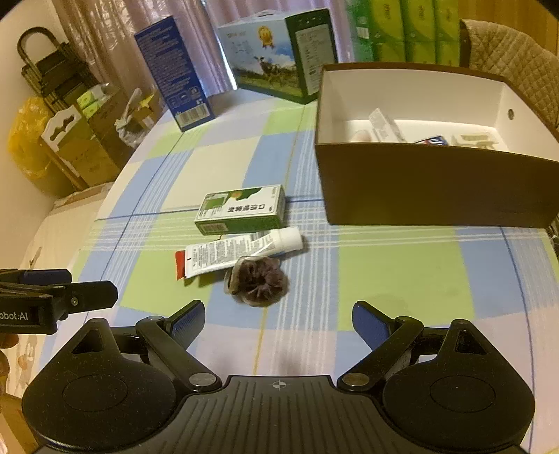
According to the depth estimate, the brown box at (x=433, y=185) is 22 centimeters from the camera.
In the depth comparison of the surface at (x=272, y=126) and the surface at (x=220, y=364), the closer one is the surface at (x=220, y=364).
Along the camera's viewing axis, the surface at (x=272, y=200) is 32 centimeters out.
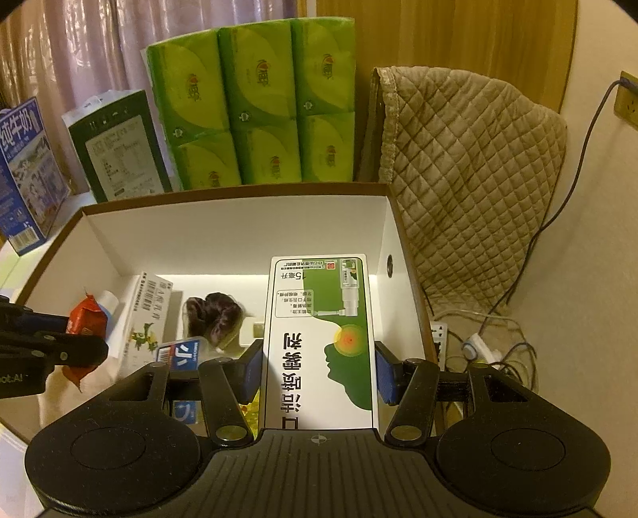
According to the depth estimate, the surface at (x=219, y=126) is 30 centimeters from the camera.
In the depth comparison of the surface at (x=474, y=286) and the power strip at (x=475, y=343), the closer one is the power strip at (x=475, y=343).
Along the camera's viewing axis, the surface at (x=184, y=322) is 26 centimeters out.
